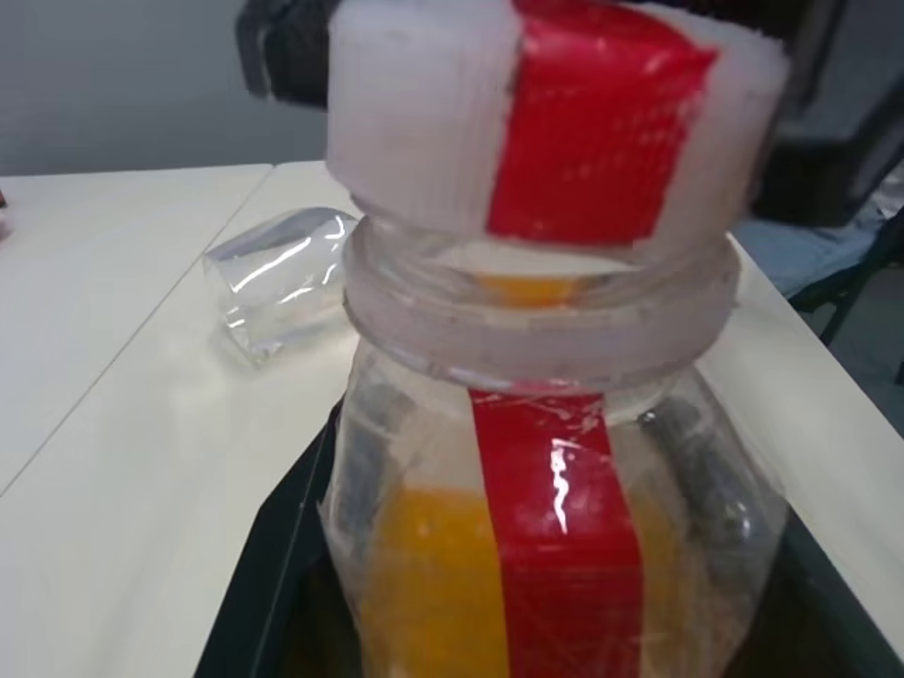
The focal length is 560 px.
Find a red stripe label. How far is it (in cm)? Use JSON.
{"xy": [610, 84], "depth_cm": 6.0}
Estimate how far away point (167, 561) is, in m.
0.215
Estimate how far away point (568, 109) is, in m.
0.063
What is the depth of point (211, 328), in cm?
34.7
